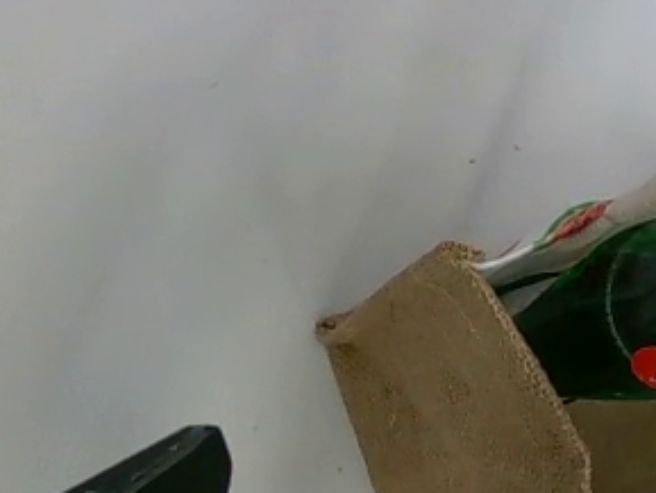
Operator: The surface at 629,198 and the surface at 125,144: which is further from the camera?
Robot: The surface at 125,144
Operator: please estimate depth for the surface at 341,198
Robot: 0.39 meters
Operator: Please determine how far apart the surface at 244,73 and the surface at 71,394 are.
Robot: 0.15 meters
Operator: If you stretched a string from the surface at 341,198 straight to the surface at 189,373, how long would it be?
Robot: 0.10 meters
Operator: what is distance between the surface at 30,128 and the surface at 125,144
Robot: 0.03 meters
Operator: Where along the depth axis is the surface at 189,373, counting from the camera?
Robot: 0.36 meters
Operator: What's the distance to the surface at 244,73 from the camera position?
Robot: 0.39 meters
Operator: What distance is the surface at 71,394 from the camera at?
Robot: 0.35 meters
